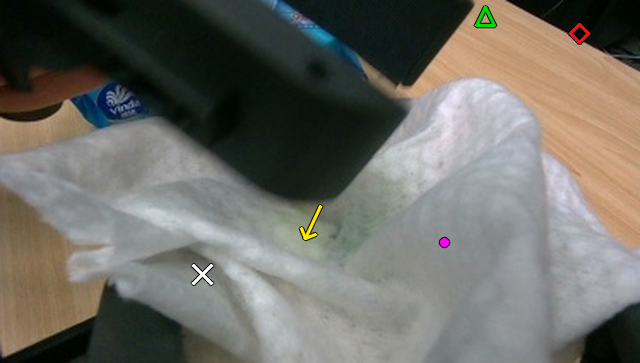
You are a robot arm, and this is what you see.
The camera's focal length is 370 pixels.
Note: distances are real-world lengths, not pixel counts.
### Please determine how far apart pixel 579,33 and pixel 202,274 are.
The distance is about 175.0 cm.

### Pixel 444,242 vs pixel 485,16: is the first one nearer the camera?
yep

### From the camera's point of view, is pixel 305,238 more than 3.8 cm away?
yep

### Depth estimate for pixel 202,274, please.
The depth is 6.9 cm.

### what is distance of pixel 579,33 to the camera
138.4 cm, roughly.

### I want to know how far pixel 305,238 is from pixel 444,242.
Close to 2.9 cm.

